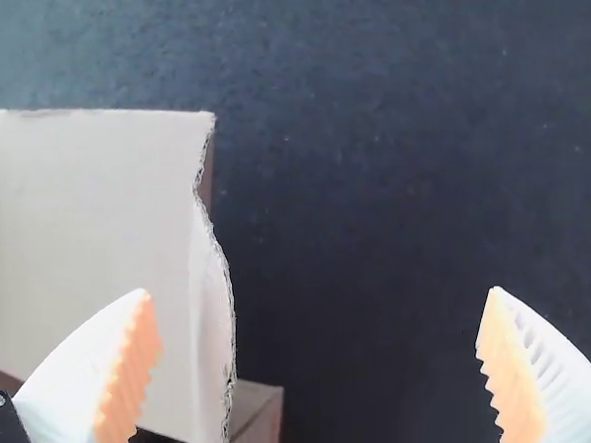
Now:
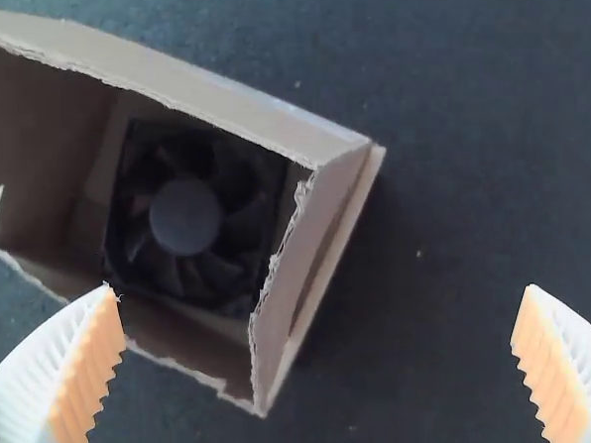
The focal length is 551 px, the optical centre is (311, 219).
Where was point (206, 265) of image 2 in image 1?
out of view
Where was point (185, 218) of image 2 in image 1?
out of view
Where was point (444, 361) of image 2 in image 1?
out of view
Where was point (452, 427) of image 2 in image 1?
out of view
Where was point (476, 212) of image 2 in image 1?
[406, 415]
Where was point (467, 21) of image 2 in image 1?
[349, 188]
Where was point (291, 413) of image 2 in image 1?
out of view
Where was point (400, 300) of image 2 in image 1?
out of view
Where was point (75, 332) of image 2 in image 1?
on the gripper
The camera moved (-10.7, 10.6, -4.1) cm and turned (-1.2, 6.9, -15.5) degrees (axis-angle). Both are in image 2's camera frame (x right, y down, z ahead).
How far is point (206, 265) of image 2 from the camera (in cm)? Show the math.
In image 1: out of view, so can't triangulate
Estimated depth ~ 29.8 cm
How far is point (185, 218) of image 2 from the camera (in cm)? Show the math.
In image 1: out of view, so can't triangulate
Estimated depth ~ 29.1 cm
